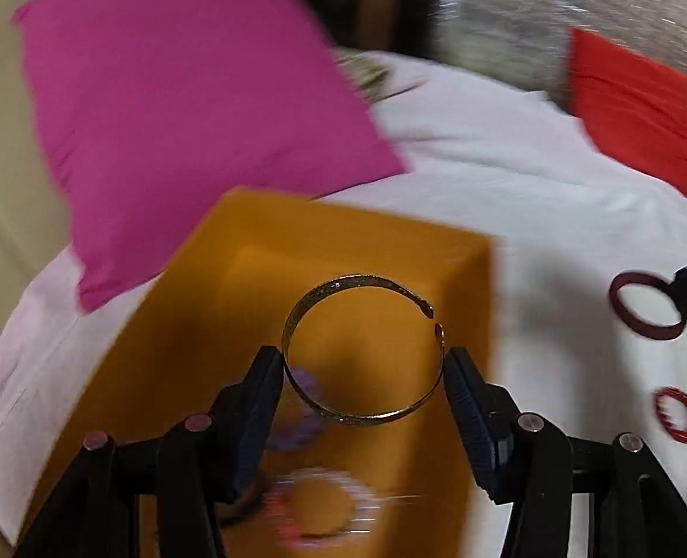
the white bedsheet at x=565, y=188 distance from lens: 44 centimeters
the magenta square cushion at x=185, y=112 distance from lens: 25 centimeters
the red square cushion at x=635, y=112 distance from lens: 57 centimeters
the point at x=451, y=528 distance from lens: 13 centimeters
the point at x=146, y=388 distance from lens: 20 centimeters
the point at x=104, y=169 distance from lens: 22 centimeters
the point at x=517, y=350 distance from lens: 24 centimeters
